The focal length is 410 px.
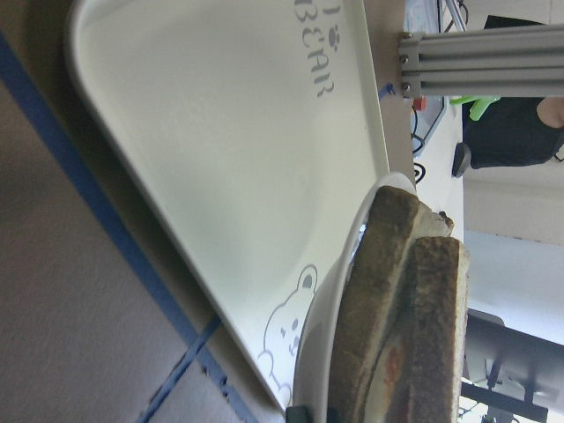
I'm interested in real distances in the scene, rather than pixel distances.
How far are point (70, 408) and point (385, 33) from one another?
0.417 m

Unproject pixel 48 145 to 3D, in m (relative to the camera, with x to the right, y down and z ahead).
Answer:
(-0.096, -0.028, 0.169)

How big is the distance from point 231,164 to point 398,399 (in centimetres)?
16.7

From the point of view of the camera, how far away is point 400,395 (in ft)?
0.465

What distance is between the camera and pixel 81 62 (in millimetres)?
164

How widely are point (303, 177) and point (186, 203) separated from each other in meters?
0.125

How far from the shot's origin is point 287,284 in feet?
1.105

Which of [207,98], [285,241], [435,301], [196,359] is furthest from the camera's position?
[285,241]

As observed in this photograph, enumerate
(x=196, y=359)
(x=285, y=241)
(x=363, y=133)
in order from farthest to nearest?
(x=363, y=133)
(x=285, y=241)
(x=196, y=359)

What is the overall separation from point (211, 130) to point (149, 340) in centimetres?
12.4

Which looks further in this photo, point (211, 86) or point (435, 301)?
point (211, 86)

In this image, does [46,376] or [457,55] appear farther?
[457,55]

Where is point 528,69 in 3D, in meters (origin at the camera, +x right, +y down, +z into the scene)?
(0.246, -0.145, 0.408)

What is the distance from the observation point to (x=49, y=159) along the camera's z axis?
0.558ft

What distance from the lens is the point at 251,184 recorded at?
27.8cm

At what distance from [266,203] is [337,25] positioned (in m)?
0.166

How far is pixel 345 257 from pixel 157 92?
0.125 metres

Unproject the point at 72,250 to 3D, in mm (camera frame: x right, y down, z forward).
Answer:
(-94, 17, 184)

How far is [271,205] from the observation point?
301mm

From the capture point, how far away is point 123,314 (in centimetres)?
21.2

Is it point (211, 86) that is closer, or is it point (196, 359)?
point (211, 86)

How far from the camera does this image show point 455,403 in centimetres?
13.6

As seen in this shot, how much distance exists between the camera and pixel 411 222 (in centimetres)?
16.1
